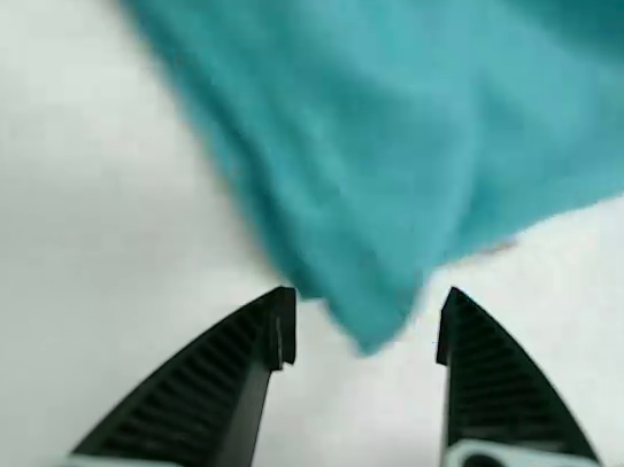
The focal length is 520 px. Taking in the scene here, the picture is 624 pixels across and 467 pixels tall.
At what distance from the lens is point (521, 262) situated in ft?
0.545

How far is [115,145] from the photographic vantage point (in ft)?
0.507

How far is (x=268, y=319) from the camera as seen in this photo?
119 millimetres

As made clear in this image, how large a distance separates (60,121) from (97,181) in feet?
0.065

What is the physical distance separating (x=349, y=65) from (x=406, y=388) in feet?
0.376

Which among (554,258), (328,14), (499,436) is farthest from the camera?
(554,258)

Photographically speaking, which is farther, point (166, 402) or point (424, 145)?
point (424, 145)

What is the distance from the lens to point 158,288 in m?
0.174

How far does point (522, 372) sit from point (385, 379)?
3.71 inches

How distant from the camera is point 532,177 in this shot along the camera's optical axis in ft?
0.507

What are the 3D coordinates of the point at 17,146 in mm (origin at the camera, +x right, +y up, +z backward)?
(-87, 26, -155)

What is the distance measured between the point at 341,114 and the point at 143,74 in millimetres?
57

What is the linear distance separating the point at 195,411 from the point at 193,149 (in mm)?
86

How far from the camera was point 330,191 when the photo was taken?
0.510 feet

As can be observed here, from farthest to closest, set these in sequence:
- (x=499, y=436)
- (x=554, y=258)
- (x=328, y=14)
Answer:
(x=554, y=258), (x=328, y=14), (x=499, y=436)

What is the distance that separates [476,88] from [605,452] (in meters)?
0.149

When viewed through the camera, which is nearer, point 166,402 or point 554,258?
point 166,402

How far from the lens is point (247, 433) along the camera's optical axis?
4.01 inches

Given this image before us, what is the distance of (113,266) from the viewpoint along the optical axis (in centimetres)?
17.1

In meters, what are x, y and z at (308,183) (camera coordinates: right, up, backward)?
(-0.001, 0.015, -0.156)

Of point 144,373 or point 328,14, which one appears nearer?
point 328,14

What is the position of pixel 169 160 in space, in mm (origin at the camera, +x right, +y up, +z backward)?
(-43, 22, -156)

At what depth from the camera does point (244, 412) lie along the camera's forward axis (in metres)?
0.098
